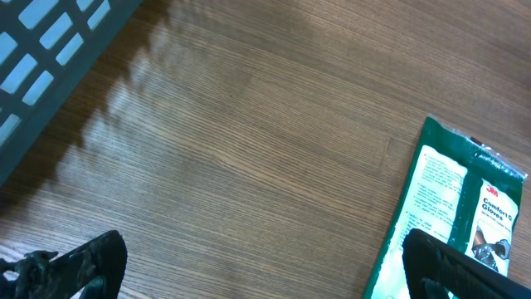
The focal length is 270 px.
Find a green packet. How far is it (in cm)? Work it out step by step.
Position in the image: (461, 190)
Edge pixels: (396, 207), (510, 247)
Apparent span = √((510 − 396)² + (247 − 207)²) = 121 px
Actual span ≈ 12.3 cm
Depth = focal length × actual span ÷ apparent span = 270 × 12.3 ÷ 121 = 27.4 cm
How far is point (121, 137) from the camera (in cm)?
24.0
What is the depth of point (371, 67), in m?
0.309
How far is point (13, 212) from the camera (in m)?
0.212
